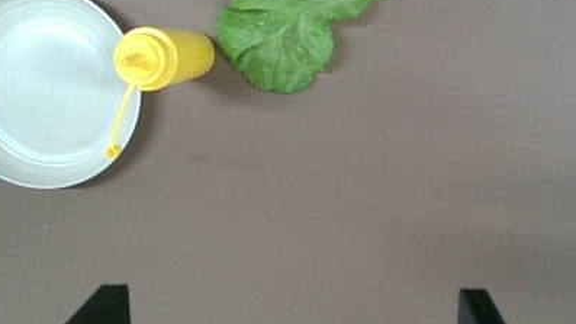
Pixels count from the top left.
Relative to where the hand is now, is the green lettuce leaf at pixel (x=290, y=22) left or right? Left
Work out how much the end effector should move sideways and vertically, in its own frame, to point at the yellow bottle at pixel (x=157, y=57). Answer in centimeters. 11.6 cm to the left, 6.0 cm up
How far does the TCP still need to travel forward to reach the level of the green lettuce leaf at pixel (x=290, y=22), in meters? Approx. 0.385 m
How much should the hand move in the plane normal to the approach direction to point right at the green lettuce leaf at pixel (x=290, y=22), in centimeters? 2.9 cm to the left, 8.6 cm up
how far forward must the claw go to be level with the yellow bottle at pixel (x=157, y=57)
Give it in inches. Approx. 9.9 in
